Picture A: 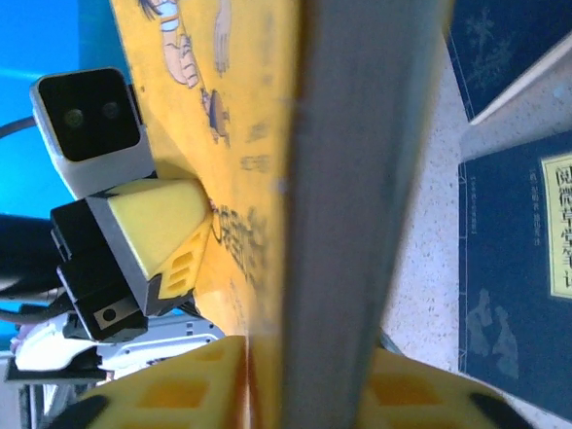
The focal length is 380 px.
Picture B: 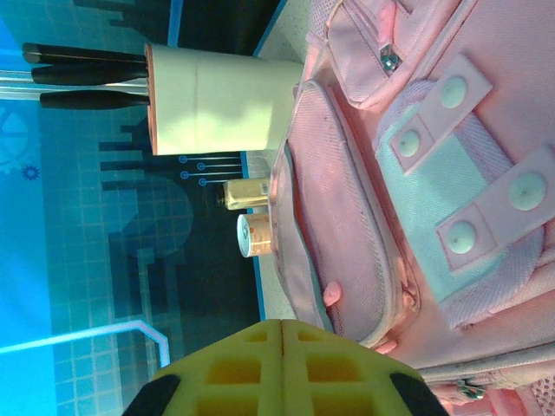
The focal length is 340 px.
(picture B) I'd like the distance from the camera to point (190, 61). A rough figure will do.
approximately 40 cm

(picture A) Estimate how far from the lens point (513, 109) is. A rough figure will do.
approximately 30 cm

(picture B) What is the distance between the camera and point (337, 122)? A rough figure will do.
approximately 25 cm

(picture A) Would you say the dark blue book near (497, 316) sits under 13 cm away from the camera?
no

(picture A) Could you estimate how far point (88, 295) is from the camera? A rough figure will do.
approximately 18 cm

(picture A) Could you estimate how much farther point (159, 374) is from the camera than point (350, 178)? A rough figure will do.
approximately 2 cm

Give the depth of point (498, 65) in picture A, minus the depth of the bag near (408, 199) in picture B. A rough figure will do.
12 cm

